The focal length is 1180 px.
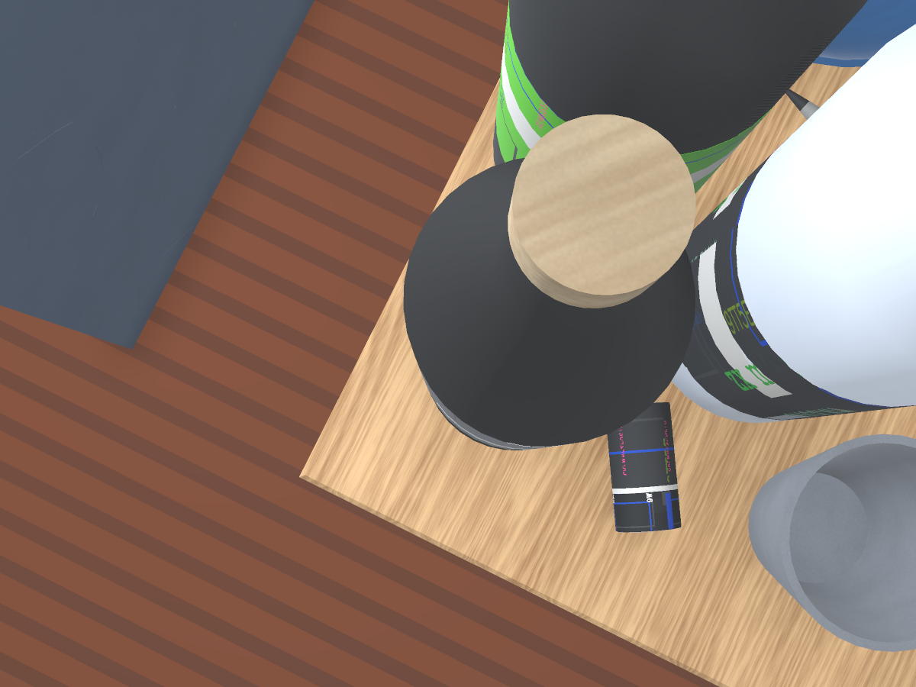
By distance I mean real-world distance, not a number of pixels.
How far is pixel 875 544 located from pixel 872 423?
51 mm

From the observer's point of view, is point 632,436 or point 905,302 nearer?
point 905,302

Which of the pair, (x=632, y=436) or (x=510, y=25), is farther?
(x=632, y=436)

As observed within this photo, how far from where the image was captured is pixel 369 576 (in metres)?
1.15

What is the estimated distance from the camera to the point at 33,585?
1147mm

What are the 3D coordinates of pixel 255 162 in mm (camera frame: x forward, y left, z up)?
(1188, 203, 181)

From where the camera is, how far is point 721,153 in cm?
36.2

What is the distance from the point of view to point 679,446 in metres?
0.49

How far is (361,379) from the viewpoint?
0.49m

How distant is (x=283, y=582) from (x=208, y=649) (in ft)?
0.32

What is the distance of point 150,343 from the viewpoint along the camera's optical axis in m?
1.17

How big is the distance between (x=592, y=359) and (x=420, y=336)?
0.174ft

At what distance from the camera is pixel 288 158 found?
118.8 cm

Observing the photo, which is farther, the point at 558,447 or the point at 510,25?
the point at 558,447

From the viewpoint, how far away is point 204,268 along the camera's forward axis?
117.7 centimetres

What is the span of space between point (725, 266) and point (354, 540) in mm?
846

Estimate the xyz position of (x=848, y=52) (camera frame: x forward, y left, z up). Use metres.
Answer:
(0.480, -0.158, 0.118)
